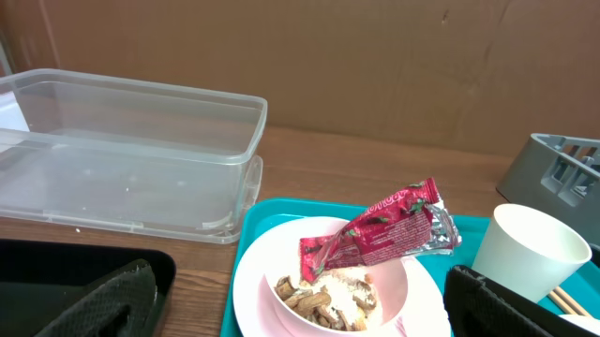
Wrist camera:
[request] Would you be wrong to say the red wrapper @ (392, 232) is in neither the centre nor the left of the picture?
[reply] No.
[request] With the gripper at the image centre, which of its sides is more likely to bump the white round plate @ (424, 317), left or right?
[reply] Right.
